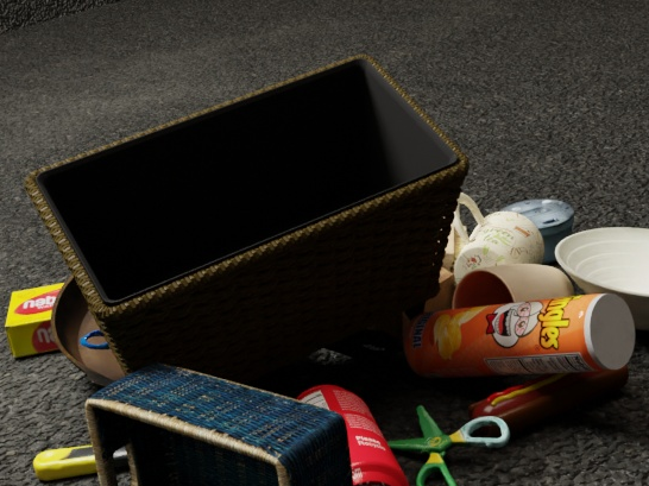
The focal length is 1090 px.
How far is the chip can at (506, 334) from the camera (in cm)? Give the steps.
Edges: (404, 346), (635, 330)
Real size parallel to the image plane ≈ 20.1 cm
Size in the image = sqrt((635 - 404)^2 + (346 - 330)^2) = 232 px
Distance from the camera = focal length * real size / size in the image = 1090 * 20.1 / 232 = 94.4 cm
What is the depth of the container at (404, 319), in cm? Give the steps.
Edges: (380, 336), (453, 273)
Real size parallel to the image plane ≈ 9.8 cm
Size in the image = sqrt((453 - 380)^2 + (336 - 273)^2) = 96 px
Distance from the camera = focal length * real size / size in the image = 1090 * 9.8 / 96 = 111.3 cm
